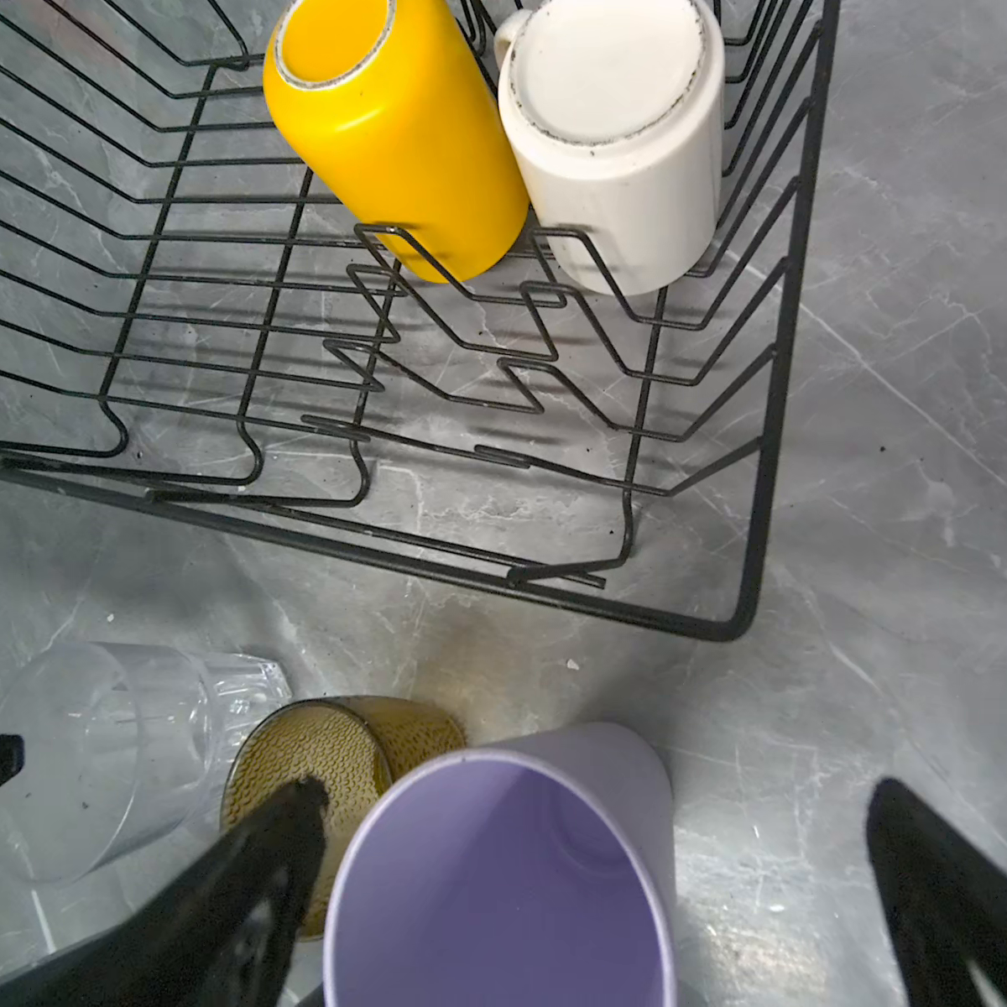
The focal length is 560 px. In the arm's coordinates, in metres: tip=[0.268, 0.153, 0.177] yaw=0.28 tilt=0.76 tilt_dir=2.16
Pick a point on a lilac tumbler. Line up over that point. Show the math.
Lilac tumbler: at (502, 896)
Where the gripper would land: (684, 703)
Offset right in the picture ≈ -0.059 m
Offset up in the picture ≈ -0.056 m
Picture right, in the arm's axes = (cos(yaw), sin(yaw)) = (cos(0.28), sin(0.28)) = (0.961, 0.276)
Picture up, in the arm's axes = (-sin(yaw), cos(yaw)) = (-0.276, 0.961)
Move = offset right * picture right + offset up * picture up = -0.059 * (0.961, 0.276) + (-0.056) * (-0.276, 0.961) = (-0.041, -0.070) m
Goal = tip + move = (0.268, 0.153) + (-0.041, -0.070) = (0.227, 0.083) m
Length of the move = sqrt((-0.041)^2 + (-0.070)^2) = 0.081 m
Lined up to begin with (within 0.02 m)? 0.081 >= 0.02, so no
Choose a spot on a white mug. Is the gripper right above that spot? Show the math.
White mug: at (608, 68)
Where the gripper would land: (684, 703)
Offset right in the picture ≈ -0.005 m
Offset up in the picture ≈ 0.206 m
Picture right, in the arm's axes = (cos(yaw), sin(yaw)) = (cos(0.28), sin(0.28)) = (0.961, 0.276)
Picture up, in the arm's axes = (-sin(yaw), cos(yaw)) = (-0.276, 0.961)
Move = offset right * picture right + offset up * picture up = -0.005 * (0.961, 0.276) + 0.206 * (-0.276, 0.961) = (-0.062, 0.197) m
Goal = tip + move = (0.268, 0.153) + (-0.062, 0.197) = (0.206, 0.350) m
Length of the move = sqrt((-0.062)^2 + 0.197^2) = 0.207 m
Lined up (within 0.02 m)? 0.207 >= 0.02, so no
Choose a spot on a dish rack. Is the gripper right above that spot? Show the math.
Dish rack: at (133, 326)
Where the gripper would land: (684, 703)
Offset right in the picture ≈ -0.360 m
Offset up in the picture ≈ 0.218 m
Picture right, in the arm's axes = (cos(yaw), sin(yaw)) = (cos(0.28), sin(0.28)) = (0.961, 0.276)
Picture up, in the arm's axes = (-sin(yaw), cos(yaw)) = (-0.276, 0.961)
Move = offset right * picture right + offset up * picture up = -0.360 * (0.961, 0.276) + 0.218 * (-0.276, 0.961) = (-0.406, 0.110) m
Goal = tip + move = (0.268, 0.153) + (-0.406, 0.110) = (-0.138, 0.263) m
Length of the move = sqrt((-0.406)^2 + 0.110^2) = 0.421 m
Lined up (within 0.02 m)? 0.421 >= 0.02, so no
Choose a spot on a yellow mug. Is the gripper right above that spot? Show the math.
Yellow mug: at (384, 110)
Where the gripper would land: (684, 703)
Offset right in the picture ≈ -0.086 m
Offset up in the picture ≈ 0.198 m
Picture right, in the arm's axes = (cos(yaw), sin(yaw)) = (cos(0.28), sin(0.28)) = (0.961, 0.276)
Picture up, in the arm's axes = (-sin(yaw), cos(yaw)) = (-0.276, 0.961)
Move = offset right * picture right + offset up * picture up = -0.086 * (0.961, 0.276) + 0.198 * (-0.276, 0.961) = (-0.137, 0.167) m
Goal = tip + move = (0.268, 0.153) + (-0.137, 0.167) = (0.131, 0.320) m
Length of the move = sqrt((-0.137)^2 + 0.167^2) = 0.216 m
Lined up (within 0.02 m)? 0.216 >= 0.02, so no
